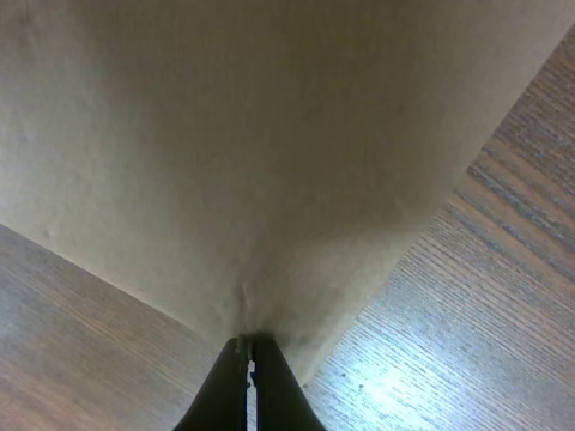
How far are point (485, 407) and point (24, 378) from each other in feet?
0.91

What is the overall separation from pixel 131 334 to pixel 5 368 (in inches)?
3.91

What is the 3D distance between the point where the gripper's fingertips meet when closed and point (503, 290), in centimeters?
15.0

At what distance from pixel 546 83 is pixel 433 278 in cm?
9.6

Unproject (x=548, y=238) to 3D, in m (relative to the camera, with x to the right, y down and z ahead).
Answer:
(0.117, 0.011, 0.186)

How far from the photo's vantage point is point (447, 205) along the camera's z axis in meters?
0.18

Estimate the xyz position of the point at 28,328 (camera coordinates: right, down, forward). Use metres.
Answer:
(-0.161, 0.071, 0.227)

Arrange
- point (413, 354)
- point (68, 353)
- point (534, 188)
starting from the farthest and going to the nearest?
point (68, 353)
point (413, 354)
point (534, 188)

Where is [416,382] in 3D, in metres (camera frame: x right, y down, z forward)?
(0.068, 0.089, 0.213)

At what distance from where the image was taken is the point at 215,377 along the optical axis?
0.07m

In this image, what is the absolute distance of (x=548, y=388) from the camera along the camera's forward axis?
20.7cm

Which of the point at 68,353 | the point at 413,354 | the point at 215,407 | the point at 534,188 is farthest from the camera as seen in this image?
the point at 68,353

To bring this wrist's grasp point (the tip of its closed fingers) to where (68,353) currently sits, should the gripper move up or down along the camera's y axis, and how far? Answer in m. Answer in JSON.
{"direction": "down", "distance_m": 0.052}

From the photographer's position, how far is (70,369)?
0.764 feet

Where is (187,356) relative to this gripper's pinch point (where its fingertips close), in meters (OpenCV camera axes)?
(-0.050, 0.047, 0.127)

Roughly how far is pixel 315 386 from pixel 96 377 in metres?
0.14

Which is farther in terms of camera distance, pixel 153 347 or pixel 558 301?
pixel 153 347

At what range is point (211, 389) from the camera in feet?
0.22

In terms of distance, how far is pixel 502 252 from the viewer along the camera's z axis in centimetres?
18.9

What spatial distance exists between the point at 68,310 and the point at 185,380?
0.08 meters

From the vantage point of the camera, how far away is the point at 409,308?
20.1 cm

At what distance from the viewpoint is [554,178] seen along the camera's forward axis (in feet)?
0.58

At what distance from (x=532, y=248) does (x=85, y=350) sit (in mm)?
248

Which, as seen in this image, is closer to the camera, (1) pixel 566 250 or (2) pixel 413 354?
(1) pixel 566 250

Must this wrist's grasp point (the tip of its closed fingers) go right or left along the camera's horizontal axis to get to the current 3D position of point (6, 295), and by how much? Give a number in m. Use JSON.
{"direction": "left", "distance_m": 0.162}

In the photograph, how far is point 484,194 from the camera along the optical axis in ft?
0.60

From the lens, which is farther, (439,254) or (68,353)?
(68,353)
